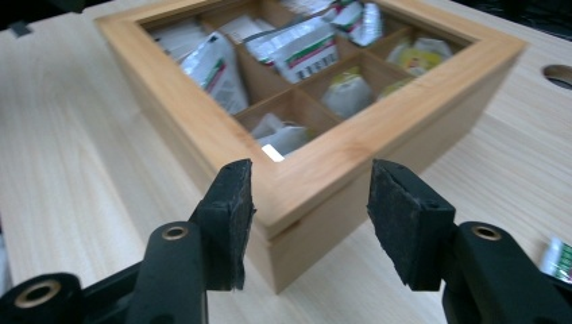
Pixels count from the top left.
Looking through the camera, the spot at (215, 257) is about 71 mm away.
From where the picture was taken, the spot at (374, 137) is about 143 mm away.
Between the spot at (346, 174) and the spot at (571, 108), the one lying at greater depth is the spot at (571, 108).
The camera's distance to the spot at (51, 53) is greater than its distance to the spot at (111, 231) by 161 mm.
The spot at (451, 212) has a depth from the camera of 68 mm.
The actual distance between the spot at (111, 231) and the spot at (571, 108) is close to 429 mm.
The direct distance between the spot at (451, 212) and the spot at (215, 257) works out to 57 mm.
